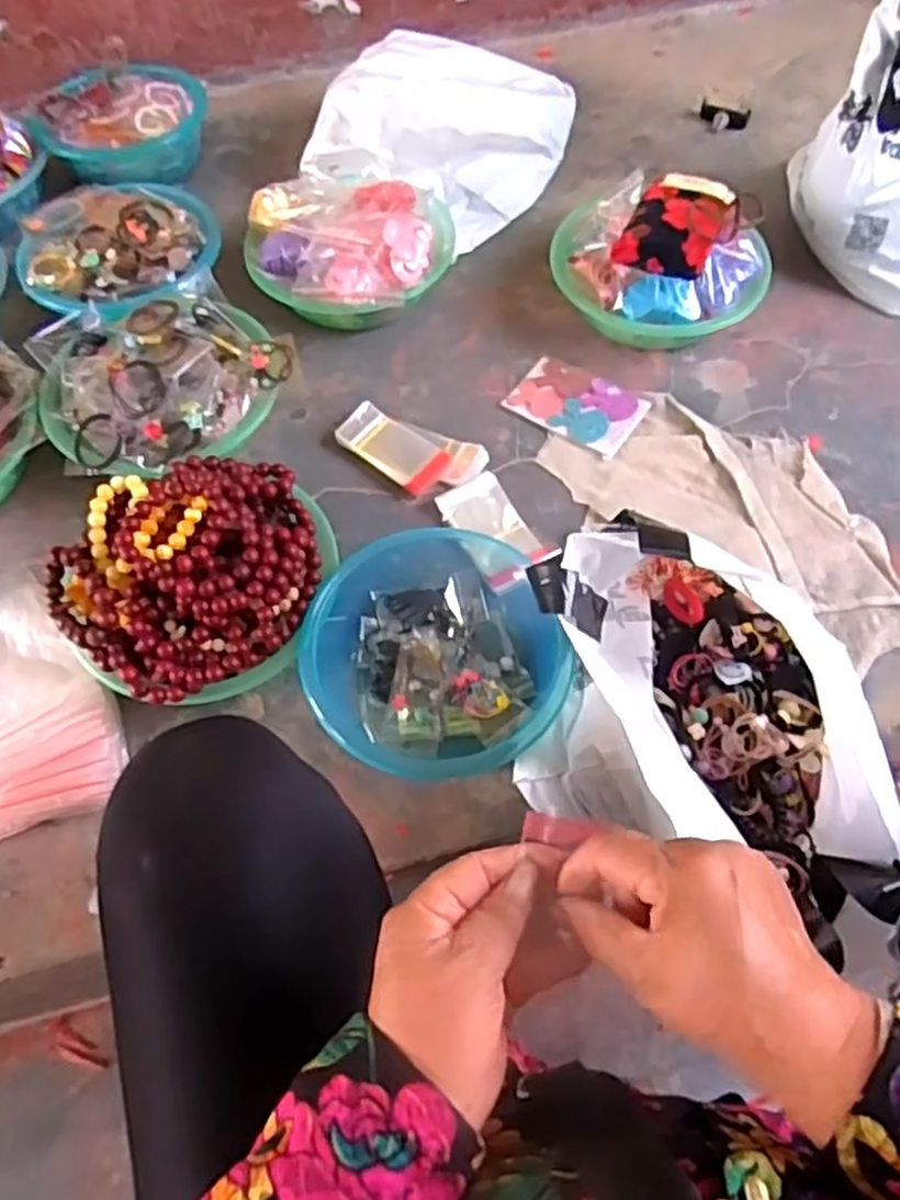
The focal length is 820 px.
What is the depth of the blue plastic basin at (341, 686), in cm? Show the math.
Opposite edges: (296, 660), (577, 660)
Actual size ≈ 24.8 cm
Size in pixels = 577 - 296 = 281 px
Depth = focal length * actual size / size in pixels = 820 * 24.8 / 281 = 72.4 cm
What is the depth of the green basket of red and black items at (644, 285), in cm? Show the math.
Opposite edges: (549, 260), (772, 260)
Actual size ≈ 25.2 cm
Size in pixels = 772 - 549 = 223 px
Depth = focal length * actual size / size in pixels = 820 * 25.2 / 223 = 92.7 cm
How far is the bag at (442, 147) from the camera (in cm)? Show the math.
Opposite edges: (336, 76), (546, 188)
Actual size ≈ 30.8 cm
Size in pixels = sqrt((546 - 336)^2 + (188 - 76)^2) = 238 px
Depth = focal length * actual size / size in pixels = 820 * 30.8 / 238 = 106.1 cm
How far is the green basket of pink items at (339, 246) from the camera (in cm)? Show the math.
Opposite edges: (243, 253), (455, 253)
Actual size ≈ 24.8 cm
Size in pixels = 455 - 243 = 212 px
Depth = focal length * actual size / size in pixels = 820 * 24.8 / 212 = 95.9 cm
